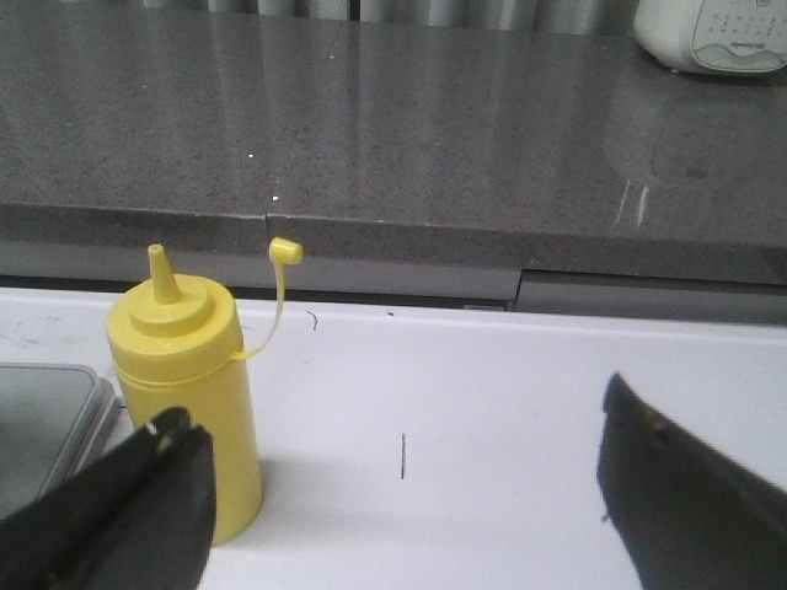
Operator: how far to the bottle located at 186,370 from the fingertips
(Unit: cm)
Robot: 19.1 cm
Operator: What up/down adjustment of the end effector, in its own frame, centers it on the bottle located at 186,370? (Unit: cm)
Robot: down by 6.7 cm
